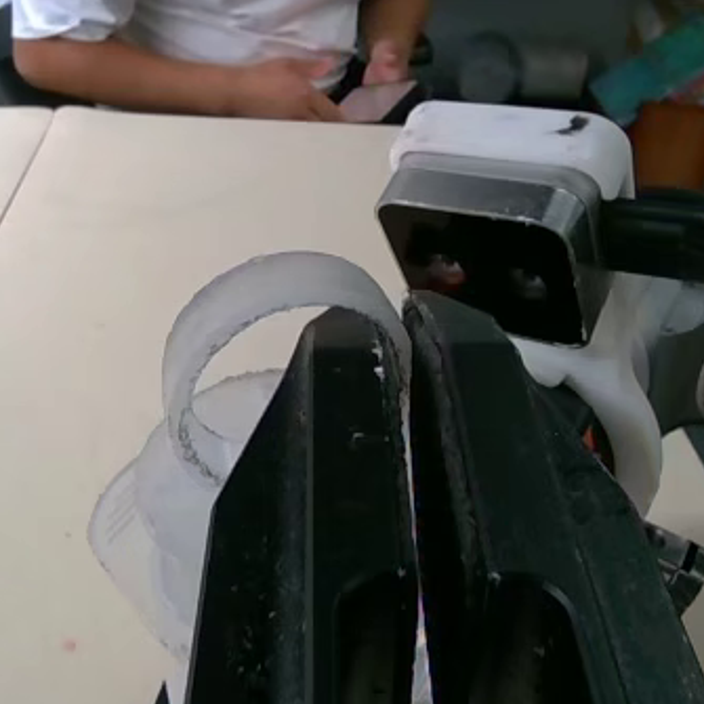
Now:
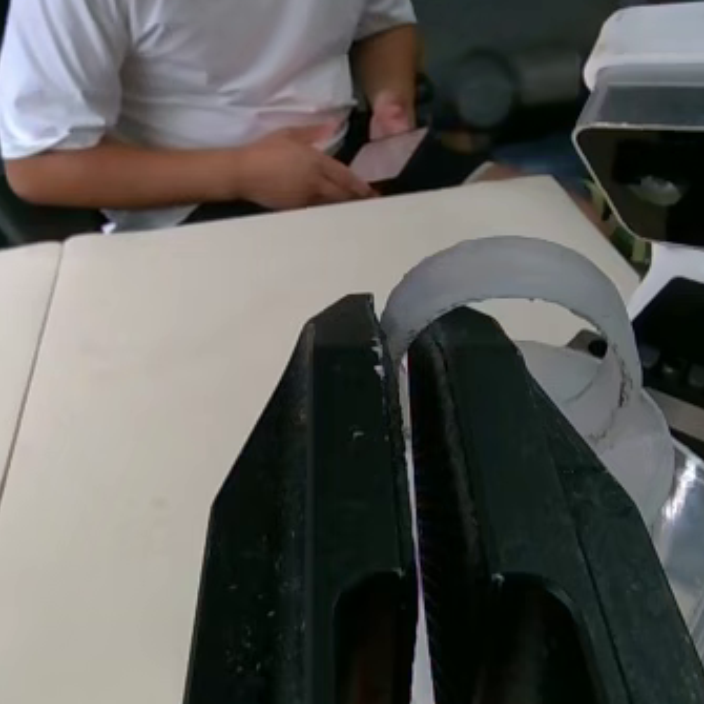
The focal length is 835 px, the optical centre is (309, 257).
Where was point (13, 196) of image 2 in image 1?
[16, 75]
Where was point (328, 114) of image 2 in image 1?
[328, 54]
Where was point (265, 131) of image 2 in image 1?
[266, 58]
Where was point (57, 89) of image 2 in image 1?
out of view
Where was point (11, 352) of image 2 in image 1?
out of view
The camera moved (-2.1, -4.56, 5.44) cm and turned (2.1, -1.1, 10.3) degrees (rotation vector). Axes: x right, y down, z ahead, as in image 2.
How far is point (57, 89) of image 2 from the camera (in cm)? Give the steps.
Same point in image 1: out of view, so can't triangulate
Depth ≈ 87.2 cm
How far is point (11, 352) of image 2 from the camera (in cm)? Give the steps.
Same point in image 1: out of view, so can't triangulate
Depth ≈ 54.0 cm
